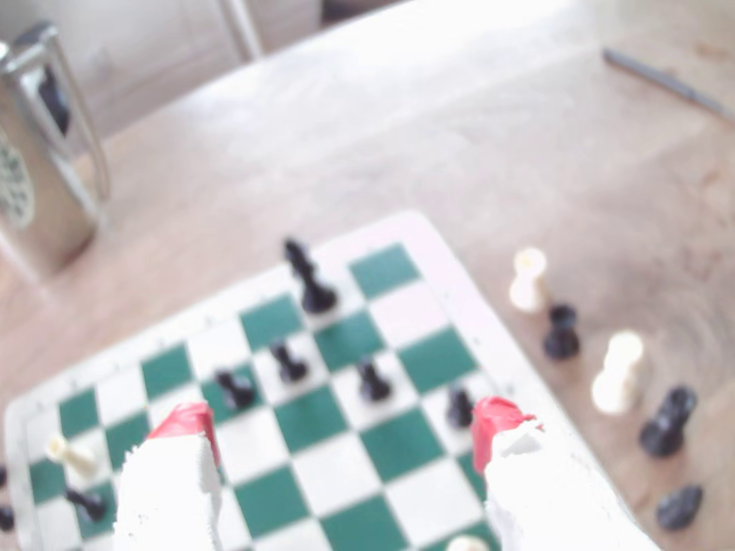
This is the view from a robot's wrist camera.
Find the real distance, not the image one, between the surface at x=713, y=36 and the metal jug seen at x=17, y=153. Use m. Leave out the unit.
0.569
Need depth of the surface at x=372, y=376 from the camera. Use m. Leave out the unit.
0.309
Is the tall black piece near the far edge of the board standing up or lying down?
It is standing upright.
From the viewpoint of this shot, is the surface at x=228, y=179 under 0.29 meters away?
No
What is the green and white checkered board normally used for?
It is normally used for playing chess.
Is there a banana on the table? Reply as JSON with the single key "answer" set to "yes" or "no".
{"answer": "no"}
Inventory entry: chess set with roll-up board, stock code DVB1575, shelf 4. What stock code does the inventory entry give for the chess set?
The stock code given for the chess set is DVB1575.
